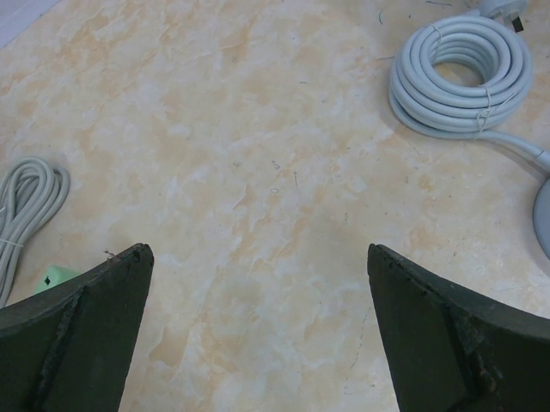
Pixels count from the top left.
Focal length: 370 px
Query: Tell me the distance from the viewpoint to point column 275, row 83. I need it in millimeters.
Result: approx. 376 millimeters
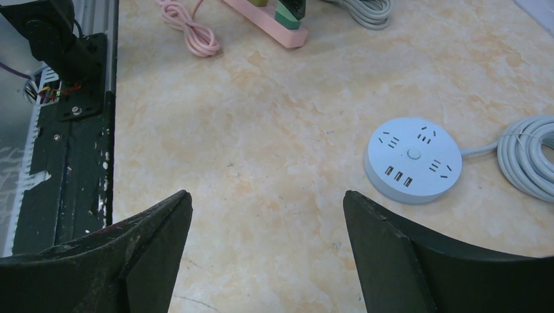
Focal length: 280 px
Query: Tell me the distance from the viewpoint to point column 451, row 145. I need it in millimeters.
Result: approx. 338 millimeters
